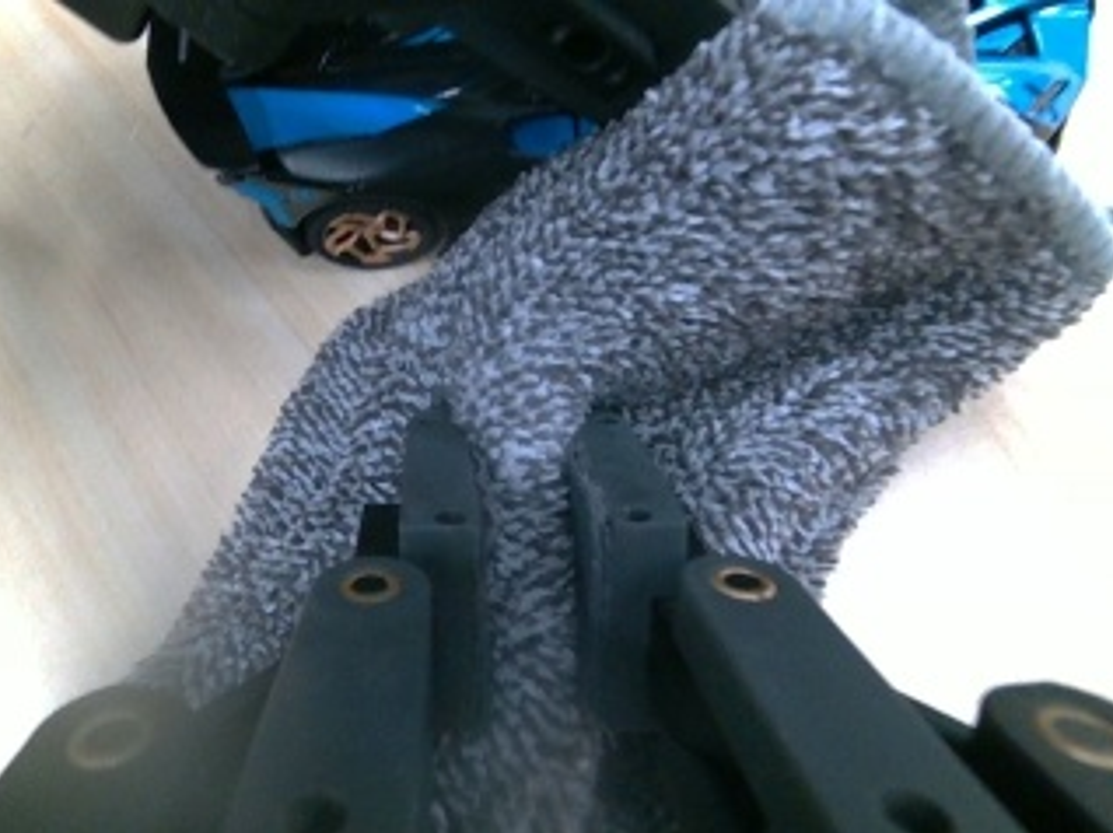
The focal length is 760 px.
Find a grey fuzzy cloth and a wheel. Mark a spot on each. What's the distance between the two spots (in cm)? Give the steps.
Grey fuzzy cloth: pixel (799, 253), depth ≈ 7.9 cm
Wheel: pixel (369, 232), depth ≈ 12.8 cm
Difference across the image ≈ 5.2 cm
Depth difference = 12.8 - 7.9 = 4.9 cm
Straight-line distance = sqrt(difference across the image^2 + depth difference^2) = sqrt(5.2^2 + 4.9^2) = 7.1 cm
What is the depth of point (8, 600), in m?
0.127
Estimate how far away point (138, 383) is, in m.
0.136
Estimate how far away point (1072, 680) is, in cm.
10.8
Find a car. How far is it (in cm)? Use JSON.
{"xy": [369, 113], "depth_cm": 11.5}
